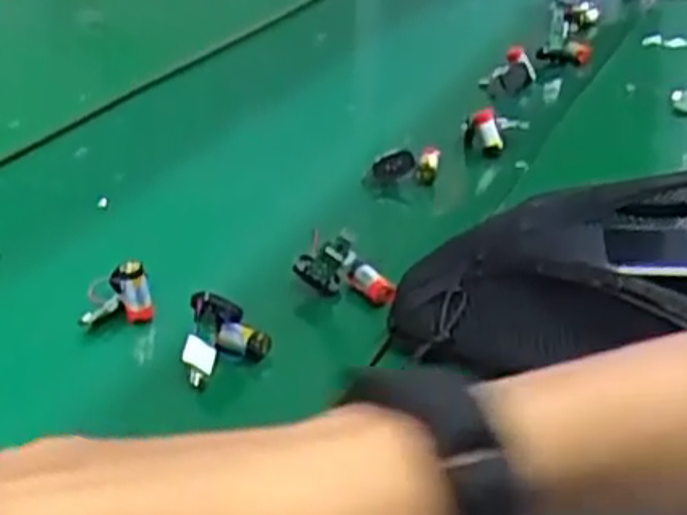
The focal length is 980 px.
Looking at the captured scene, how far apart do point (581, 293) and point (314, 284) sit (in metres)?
0.184

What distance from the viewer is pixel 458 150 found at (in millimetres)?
851

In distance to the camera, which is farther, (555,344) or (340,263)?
(340,263)

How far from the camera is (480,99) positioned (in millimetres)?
991

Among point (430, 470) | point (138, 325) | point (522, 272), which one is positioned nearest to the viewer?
point (430, 470)

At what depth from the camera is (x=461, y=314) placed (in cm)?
54.2

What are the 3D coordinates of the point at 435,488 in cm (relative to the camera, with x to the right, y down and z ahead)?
(2.1, 5.3, 22.6)

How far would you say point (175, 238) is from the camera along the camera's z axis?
3.345 feet

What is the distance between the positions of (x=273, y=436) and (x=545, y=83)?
32.83 inches

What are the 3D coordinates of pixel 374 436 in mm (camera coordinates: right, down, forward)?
(7, 43, 234)

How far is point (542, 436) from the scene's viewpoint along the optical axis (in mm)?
249

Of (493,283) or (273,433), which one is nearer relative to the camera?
(273,433)

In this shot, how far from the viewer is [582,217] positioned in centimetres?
57.8

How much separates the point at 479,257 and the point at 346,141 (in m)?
0.548

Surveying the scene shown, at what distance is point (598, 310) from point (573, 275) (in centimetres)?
2.4

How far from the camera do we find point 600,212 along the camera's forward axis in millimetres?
577

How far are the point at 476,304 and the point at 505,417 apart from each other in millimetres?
295

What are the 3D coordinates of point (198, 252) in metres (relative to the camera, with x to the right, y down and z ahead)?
(-0.154, -0.005, 1.024)

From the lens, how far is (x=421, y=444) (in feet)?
0.765

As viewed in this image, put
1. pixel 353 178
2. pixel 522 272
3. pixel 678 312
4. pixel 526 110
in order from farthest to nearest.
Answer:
1. pixel 353 178
2. pixel 526 110
3. pixel 522 272
4. pixel 678 312

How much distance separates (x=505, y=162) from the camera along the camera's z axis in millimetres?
832

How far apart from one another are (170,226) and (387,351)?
21.00 inches

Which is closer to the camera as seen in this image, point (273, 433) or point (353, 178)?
point (273, 433)
